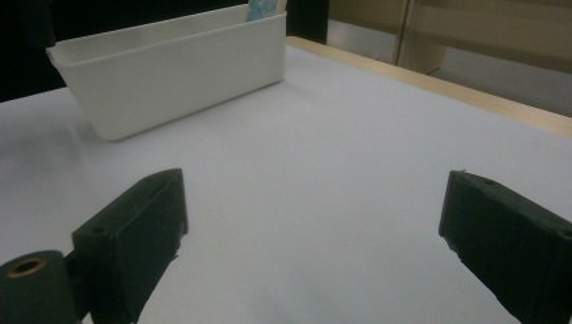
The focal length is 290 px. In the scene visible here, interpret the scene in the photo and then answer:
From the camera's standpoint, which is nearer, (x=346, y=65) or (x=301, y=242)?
(x=301, y=242)

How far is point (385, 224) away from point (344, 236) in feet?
0.114

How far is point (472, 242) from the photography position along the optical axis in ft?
0.272

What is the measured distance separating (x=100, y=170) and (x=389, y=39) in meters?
2.356

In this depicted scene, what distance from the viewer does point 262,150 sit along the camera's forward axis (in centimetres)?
31.2

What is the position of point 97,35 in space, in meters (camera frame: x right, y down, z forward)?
(-0.225, -0.151, 0.349)

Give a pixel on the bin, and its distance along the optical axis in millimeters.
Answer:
(174, 66), 327 millimeters

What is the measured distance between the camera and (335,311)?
18.0 cm

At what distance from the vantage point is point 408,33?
5.357ft

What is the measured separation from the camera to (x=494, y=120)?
0.336 metres

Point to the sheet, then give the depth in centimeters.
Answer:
(317, 188), 26.4 centimeters

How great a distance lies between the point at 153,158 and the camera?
12.11 inches

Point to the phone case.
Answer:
[265, 8]

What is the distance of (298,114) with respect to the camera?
0.366m

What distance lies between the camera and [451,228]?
0.091 metres

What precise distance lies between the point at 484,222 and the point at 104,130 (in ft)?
1.157

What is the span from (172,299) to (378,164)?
210mm

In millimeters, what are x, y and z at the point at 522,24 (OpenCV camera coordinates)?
(1016, -586, 1248)

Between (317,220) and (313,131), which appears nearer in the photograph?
(317,220)

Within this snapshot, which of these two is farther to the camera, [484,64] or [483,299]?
[484,64]
